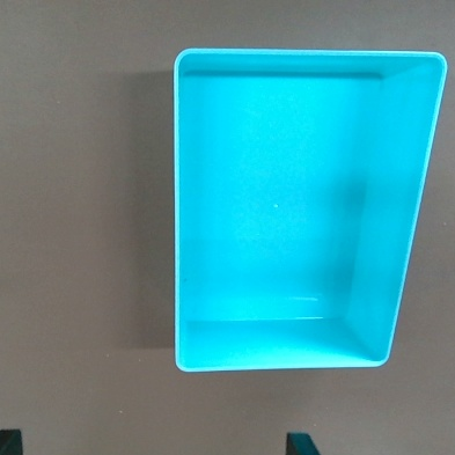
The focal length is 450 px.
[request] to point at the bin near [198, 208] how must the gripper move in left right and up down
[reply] Right: 2.7 cm / up: 10.0 cm.
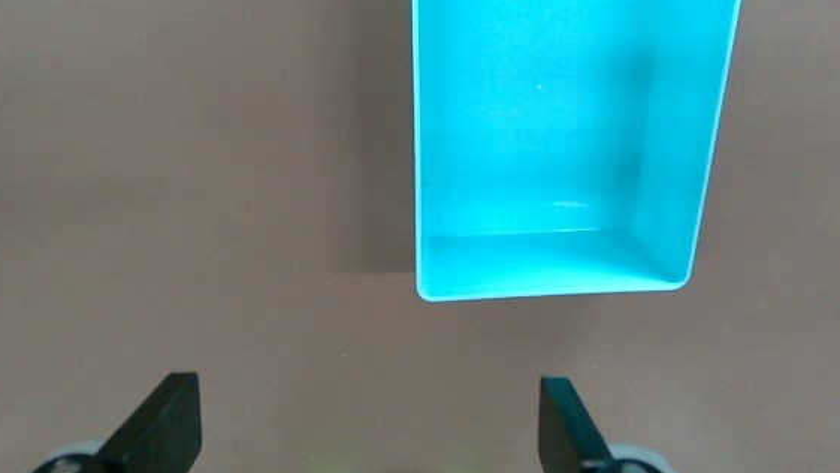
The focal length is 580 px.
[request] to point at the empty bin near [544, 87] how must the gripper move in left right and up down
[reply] Right: 13.8 cm / up: 10.1 cm.
